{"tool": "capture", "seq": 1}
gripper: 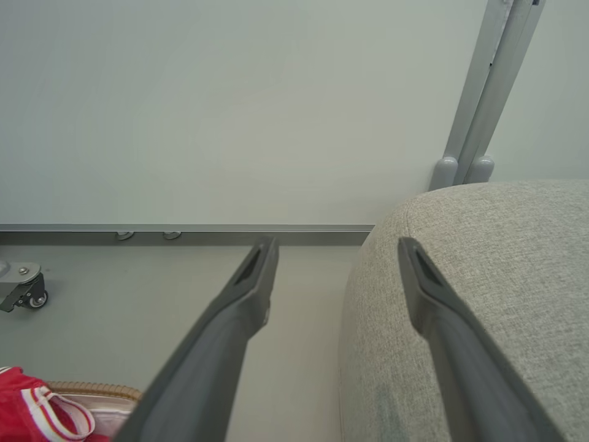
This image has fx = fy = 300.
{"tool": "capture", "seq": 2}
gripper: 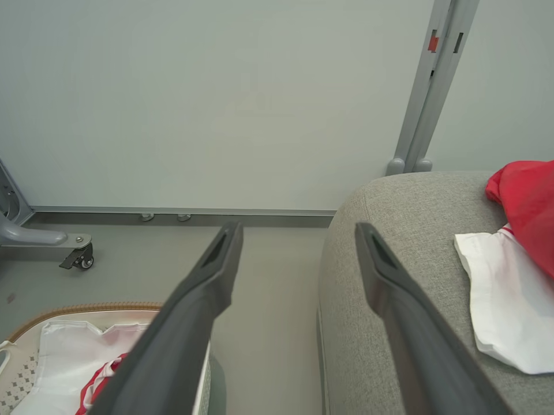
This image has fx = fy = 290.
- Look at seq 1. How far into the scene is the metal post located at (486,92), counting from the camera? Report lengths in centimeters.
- 42.4 centimeters.
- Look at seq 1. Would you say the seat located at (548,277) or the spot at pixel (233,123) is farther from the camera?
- The spot at pixel (233,123).
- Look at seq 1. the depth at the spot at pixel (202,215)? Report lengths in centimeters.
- 60.5 centimeters.
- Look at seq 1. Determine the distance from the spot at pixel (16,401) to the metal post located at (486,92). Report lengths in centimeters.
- 67.6 centimeters.
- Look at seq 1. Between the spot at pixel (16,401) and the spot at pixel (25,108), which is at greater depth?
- The spot at pixel (25,108).
